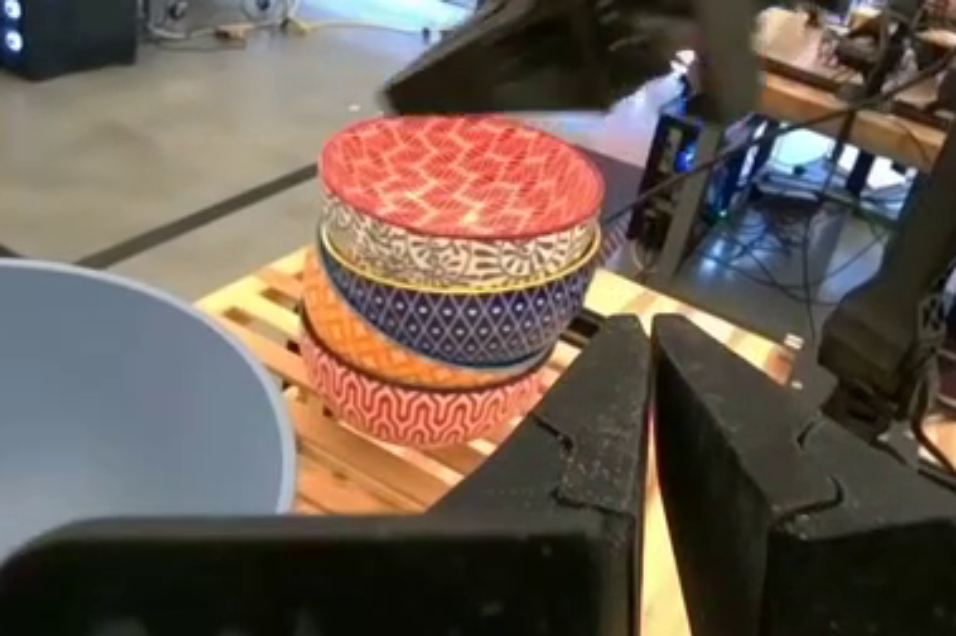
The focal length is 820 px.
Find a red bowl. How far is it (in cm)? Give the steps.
Location: (472, 177)
Edges: (321, 177), (601, 177)
Span in pixels = 601 - 321 = 280 px
Real span ~ 12.2 cm
Distance from the camera = focal length * real span / span in pixels = 820 * 12.2 / 280 = 35.7 cm
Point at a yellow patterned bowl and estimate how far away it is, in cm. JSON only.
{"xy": [339, 326], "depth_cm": 33.0}
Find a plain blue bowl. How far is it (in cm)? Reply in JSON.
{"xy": [1, 400], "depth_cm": 23.3}
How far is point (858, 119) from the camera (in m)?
1.899
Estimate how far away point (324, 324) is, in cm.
33.7
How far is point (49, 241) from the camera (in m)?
2.106
